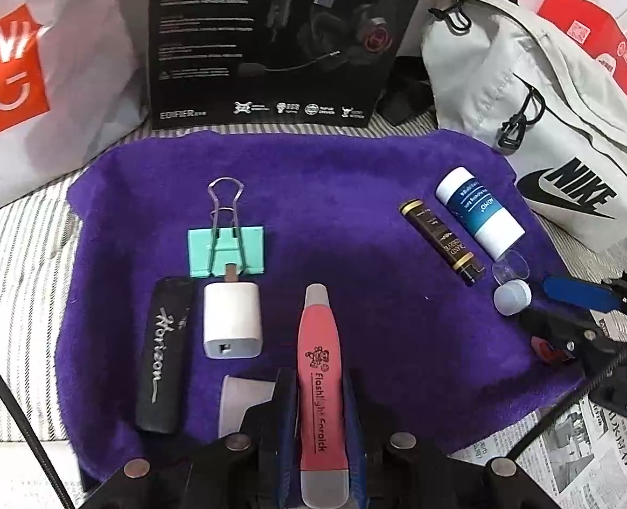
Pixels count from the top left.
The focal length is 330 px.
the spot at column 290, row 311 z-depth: 18 cm
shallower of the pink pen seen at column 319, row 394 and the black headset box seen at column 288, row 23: the pink pen
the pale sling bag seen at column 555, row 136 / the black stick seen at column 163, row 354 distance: 36 cm
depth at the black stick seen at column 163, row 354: 14 cm
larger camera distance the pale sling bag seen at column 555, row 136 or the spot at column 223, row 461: the pale sling bag seen at column 555, row 136
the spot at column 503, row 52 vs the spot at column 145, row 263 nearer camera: the spot at column 145, row 263
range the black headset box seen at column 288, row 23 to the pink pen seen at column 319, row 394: 25 cm
